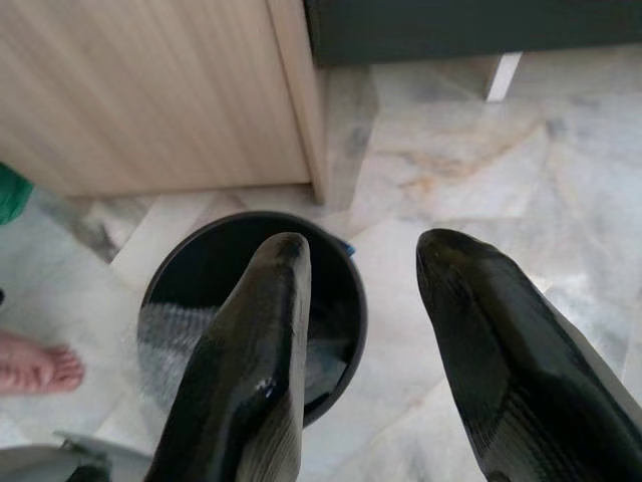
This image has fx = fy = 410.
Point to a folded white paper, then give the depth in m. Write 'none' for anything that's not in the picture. none
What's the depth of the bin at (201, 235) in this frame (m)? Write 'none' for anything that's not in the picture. 0.571 meters
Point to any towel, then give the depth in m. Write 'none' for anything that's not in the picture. none
